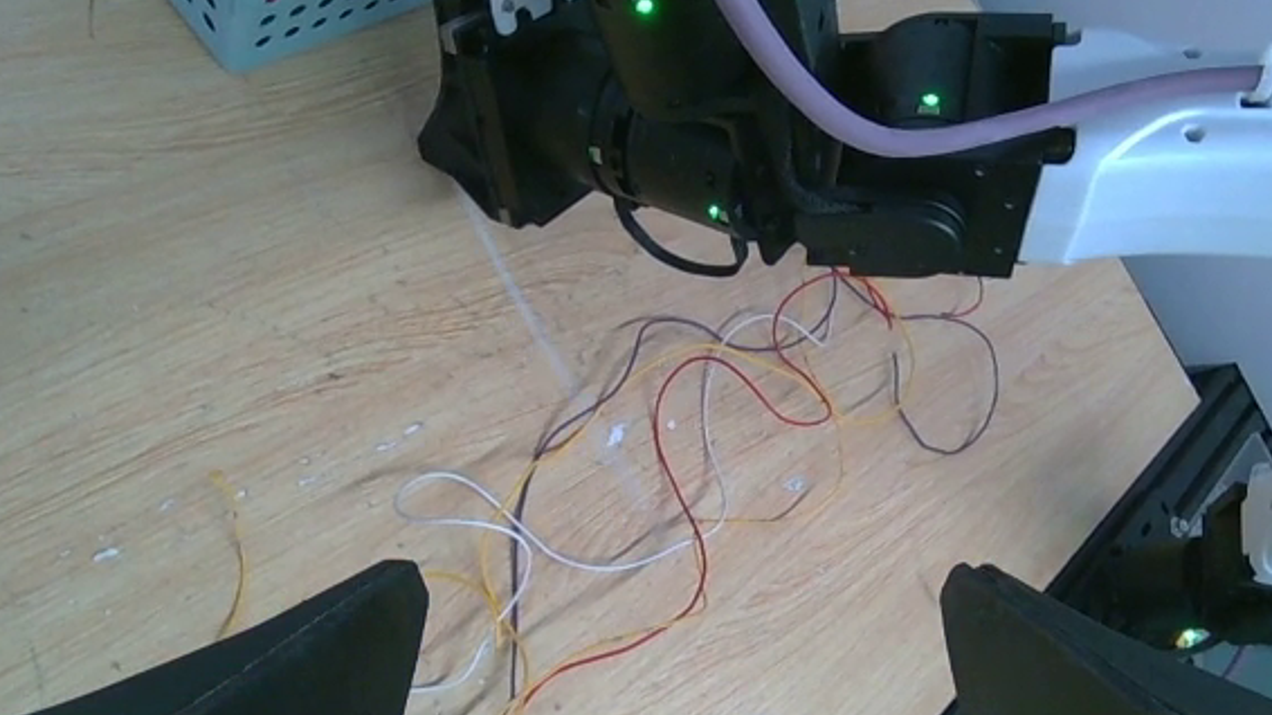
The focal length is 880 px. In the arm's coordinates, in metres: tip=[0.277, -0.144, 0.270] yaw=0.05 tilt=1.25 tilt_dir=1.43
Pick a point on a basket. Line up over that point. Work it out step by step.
Basket: at (259, 10)
Going straight down, the gripper lands at: (358, 704)
Error right in the picture: about -0.082 m
Error up in the picture: about 0.276 m
Picture right, in the arm's axes = (cos(yaw), sin(yaw)) = (cos(0.05), sin(0.05)) = (0.999, 0.050)
Picture up, in the arm's axes = (-sin(yaw), cos(yaw)) = (-0.050, 0.999)
Move = error right * picture right + error up * picture up = -0.082 * (0.999, 0.050) + 0.276 * (-0.050, 0.999) = (-0.096, 0.272) m
Target = tip + move = (0.277, -0.144) + (-0.096, 0.272) = (0.181, 0.128) m
Distance to move = sqrt((-0.096)^2 + 0.272^2) = 0.288 m
Lined up to begin with (within 0.02 m)? 0.288 >= 0.02, so no
